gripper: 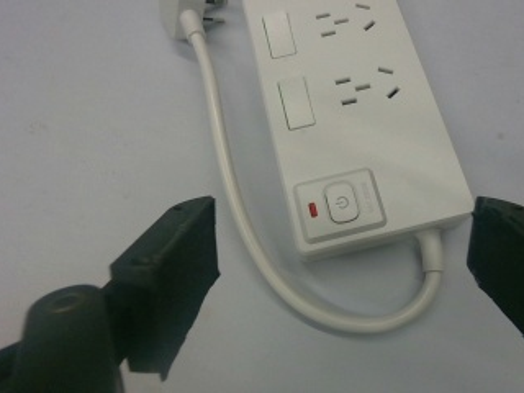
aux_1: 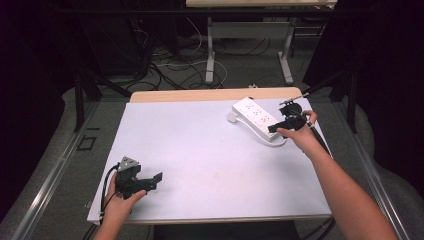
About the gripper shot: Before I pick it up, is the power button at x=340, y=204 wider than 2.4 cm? No.
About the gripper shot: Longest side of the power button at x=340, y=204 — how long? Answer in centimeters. 1.7 cm.
